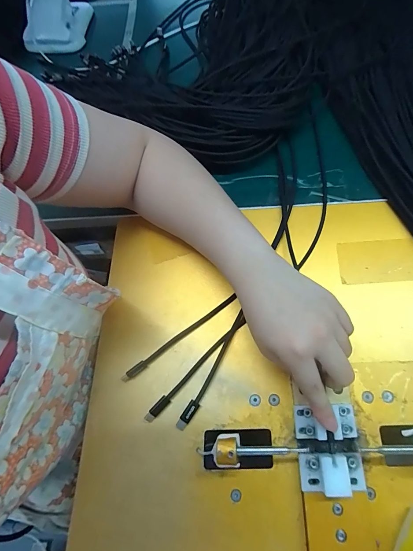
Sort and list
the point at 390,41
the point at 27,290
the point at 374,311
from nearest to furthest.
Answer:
the point at 27,290 < the point at 374,311 < the point at 390,41

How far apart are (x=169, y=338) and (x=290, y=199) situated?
21.6 centimetres

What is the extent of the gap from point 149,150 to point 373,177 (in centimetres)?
26.8

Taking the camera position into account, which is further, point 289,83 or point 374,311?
point 289,83

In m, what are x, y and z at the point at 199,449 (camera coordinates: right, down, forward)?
(-0.004, 0.153, 0.276)

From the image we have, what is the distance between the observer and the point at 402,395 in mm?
262

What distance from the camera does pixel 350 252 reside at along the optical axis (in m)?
0.321

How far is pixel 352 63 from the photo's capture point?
16.11 inches

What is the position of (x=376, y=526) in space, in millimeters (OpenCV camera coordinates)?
(135, 197, 231)

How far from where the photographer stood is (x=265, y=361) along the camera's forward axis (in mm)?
293

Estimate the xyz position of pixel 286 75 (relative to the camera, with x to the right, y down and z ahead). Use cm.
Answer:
(11.3, -27.7, 39.6)

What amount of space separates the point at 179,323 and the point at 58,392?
0.117 m

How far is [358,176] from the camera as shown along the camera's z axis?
1.163 ft

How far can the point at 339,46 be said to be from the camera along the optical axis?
441 mm

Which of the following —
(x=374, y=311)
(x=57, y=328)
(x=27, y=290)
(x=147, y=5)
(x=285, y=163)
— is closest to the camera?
(x=27, y=290)

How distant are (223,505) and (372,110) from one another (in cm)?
47.3

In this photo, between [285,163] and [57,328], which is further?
[285,163]

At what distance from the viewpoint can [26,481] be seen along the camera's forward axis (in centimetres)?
24.8

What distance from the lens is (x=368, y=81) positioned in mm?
395

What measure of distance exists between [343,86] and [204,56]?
9.47 inches

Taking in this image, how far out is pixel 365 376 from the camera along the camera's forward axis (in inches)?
10.70

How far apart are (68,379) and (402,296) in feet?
1.065

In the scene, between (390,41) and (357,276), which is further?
(390,41)
